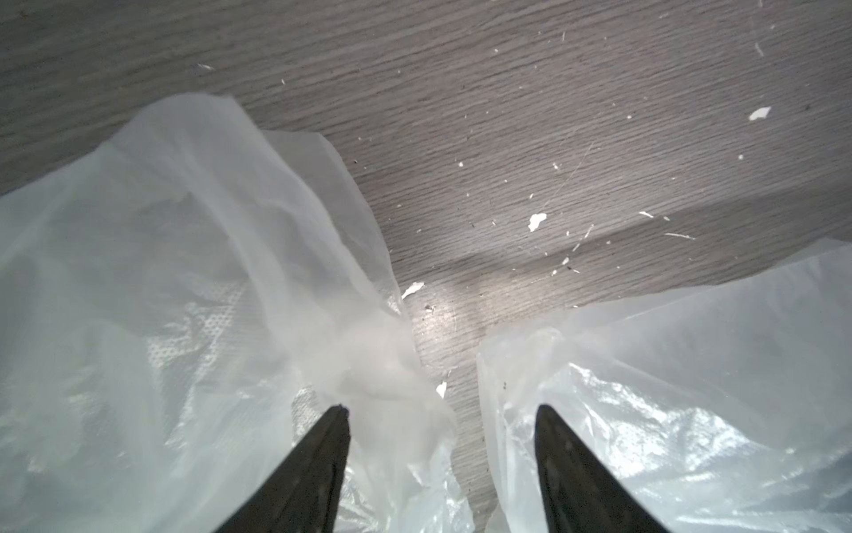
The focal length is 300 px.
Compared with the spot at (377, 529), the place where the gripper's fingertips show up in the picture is higher.
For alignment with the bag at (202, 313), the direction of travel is left.
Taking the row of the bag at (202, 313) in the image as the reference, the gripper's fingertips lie below it.
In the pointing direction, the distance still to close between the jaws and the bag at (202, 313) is 2.2 inches.
